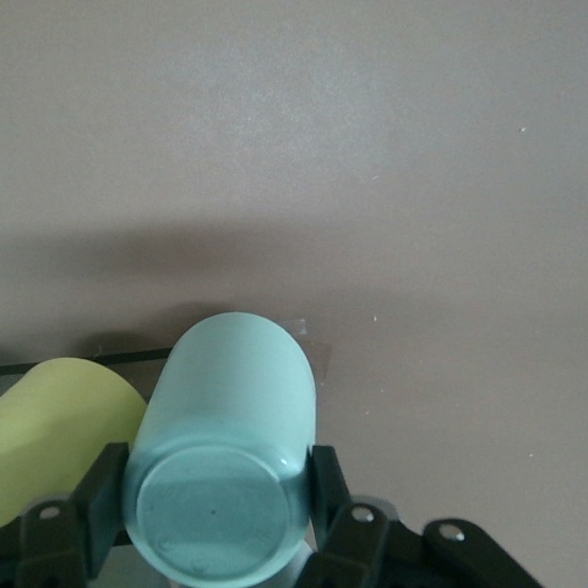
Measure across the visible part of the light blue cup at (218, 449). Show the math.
Physical span: about 5.0 cm
Edge pixels: (135, 443), (305, 456)
Span in pixels = sqrt((305 - 135)^2 + (456 - 443)^2) = 170 px
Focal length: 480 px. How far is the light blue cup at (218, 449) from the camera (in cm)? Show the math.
Distance = focal length * physical span / span in pixels = 480 * 5.0 / 170 = 14.1 cm
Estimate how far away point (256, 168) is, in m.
0.27
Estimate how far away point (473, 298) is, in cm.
29.0
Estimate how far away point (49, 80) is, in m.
0.25
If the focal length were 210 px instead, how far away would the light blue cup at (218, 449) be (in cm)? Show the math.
Distance = focal length * physical span / span in pixels = 210 * 5.0 / 170 = 6.2 cm
